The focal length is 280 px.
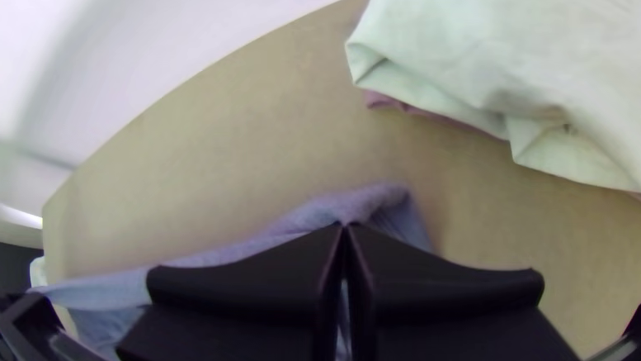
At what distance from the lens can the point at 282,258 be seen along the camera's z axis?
2.50 inches

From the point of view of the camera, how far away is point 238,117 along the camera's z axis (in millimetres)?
252

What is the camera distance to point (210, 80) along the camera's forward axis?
0.277 m

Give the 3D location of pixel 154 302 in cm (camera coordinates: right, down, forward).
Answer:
(-3.1, 2.3, 4.2)

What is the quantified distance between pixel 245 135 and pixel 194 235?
108 mm

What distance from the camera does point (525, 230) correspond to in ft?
0.507

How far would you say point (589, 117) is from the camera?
9.3 cm

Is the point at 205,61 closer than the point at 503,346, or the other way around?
the point at 503,346

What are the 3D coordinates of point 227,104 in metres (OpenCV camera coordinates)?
(-0.093, -0.072, 0.261)

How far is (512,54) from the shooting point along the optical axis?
0.111m

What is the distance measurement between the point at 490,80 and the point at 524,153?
0.185ft

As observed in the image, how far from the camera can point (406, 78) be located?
0.160m

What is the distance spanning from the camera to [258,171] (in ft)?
0.768

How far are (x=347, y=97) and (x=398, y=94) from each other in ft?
0.186

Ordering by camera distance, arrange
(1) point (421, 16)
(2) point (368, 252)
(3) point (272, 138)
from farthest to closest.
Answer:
(3) point (272, 138) > (1) point (421, 16) > (2) point (368, 252)

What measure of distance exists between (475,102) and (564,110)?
5.2 cm

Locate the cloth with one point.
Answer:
[362,204]

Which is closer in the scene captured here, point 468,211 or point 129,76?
point 468,211
